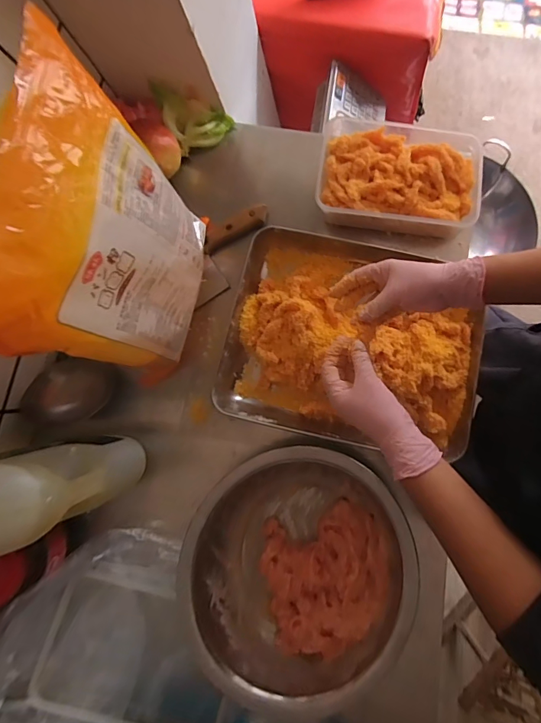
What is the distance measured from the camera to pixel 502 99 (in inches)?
52.47

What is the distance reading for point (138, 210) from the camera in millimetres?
436

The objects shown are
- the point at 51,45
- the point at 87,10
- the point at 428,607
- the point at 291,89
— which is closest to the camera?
the point at 51,45

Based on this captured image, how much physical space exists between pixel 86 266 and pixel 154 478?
39.4cm

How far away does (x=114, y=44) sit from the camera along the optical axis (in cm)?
54.8

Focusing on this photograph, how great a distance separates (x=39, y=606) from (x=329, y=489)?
0.371 metres

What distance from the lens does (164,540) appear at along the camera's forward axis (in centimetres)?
63.8

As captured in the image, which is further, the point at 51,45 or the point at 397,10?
the point at 397,10

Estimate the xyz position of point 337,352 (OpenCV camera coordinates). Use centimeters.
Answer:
(8.4, -1.7, 48.3)

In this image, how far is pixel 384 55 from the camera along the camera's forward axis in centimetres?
73.7

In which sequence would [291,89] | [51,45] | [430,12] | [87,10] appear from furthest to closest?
[291,89], [430,12], [87,10], [51,45]

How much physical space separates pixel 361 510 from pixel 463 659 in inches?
42.24

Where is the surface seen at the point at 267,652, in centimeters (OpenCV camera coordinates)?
(0.9, 34.5, 59.2)

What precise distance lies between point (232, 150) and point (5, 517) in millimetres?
582

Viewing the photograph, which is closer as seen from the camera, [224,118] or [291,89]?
[224,118]

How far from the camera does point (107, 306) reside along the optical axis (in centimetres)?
42.9

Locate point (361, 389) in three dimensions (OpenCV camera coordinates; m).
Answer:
(0.105, 0.025, 0.456)

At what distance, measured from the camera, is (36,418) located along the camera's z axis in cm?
64.7

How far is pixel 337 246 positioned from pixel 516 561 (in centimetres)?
43.4

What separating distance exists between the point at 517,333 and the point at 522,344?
0.166ft

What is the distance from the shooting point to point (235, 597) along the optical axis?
0.627 meters

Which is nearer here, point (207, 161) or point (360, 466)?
point (360, 466)

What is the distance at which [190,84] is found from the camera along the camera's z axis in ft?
1.955
